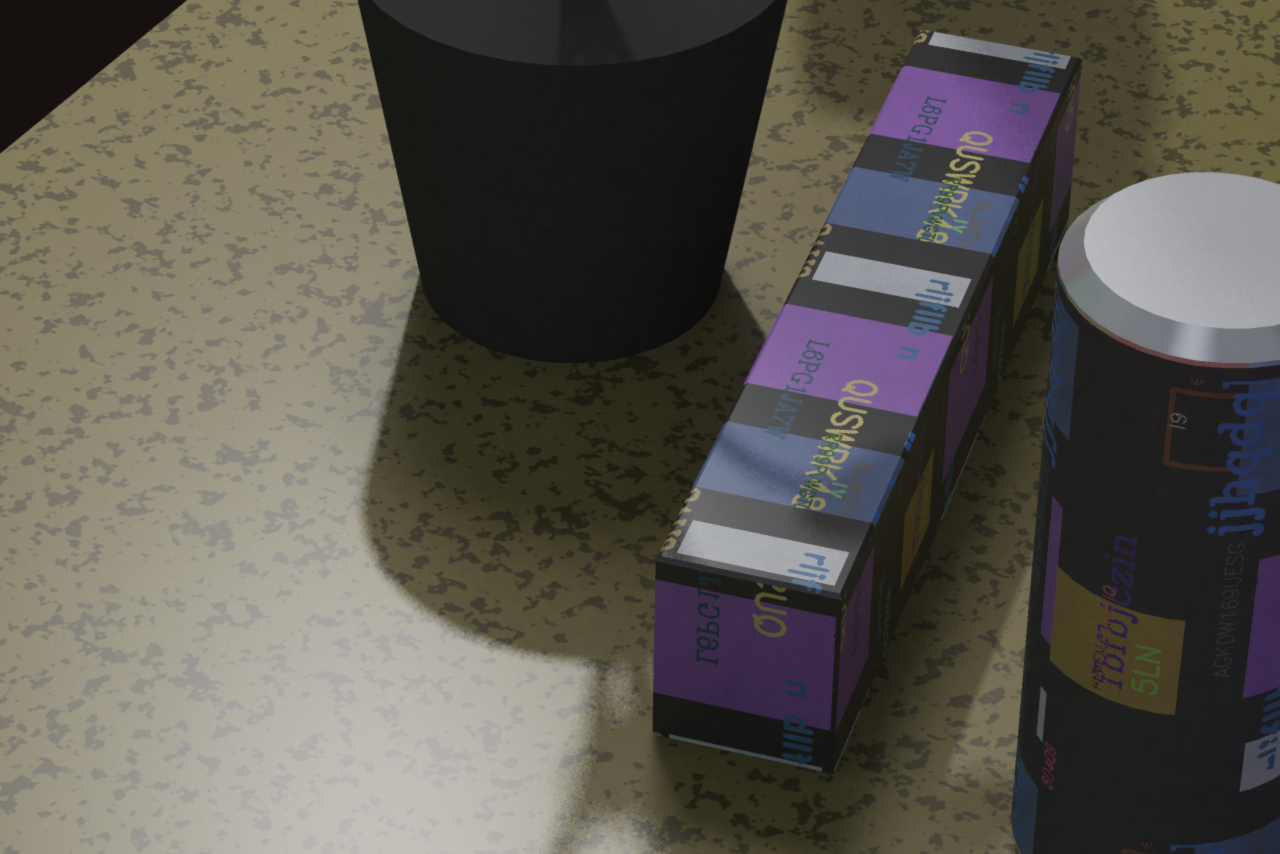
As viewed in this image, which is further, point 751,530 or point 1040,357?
point 1040,357

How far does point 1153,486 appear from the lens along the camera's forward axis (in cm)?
75.7

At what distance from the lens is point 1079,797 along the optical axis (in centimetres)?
80.5

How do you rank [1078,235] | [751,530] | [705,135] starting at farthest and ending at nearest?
[705,135] → [751,530] → [1078,235]

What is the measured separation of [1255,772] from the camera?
2.615ft

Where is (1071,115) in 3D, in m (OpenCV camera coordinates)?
(0.092, -0.066, 0.972)

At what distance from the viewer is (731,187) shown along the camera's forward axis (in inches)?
37.19

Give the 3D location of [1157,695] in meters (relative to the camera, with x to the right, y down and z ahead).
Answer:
(0.089, 0.046, 0.783)

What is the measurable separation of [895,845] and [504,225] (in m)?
0.166

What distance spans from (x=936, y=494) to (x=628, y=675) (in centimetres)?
7.4

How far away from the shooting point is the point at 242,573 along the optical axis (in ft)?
2.948

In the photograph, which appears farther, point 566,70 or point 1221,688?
point 566,70

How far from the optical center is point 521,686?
873 millimetres

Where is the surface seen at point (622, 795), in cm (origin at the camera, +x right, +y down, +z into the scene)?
(-0.3, 6.8, 84.8)

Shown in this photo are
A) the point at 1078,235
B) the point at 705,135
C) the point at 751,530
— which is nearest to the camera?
the point at 1078,235

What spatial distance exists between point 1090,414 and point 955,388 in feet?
0.462

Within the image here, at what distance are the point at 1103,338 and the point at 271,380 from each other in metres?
0.252

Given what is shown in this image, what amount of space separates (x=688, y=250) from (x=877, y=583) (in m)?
0.114

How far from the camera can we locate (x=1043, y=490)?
0.784 metres

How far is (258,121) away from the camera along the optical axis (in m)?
1.025

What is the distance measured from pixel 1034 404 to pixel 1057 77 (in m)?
0.072

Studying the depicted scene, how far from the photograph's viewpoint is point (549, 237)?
0.928 metres

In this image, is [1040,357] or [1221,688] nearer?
[1221,688]
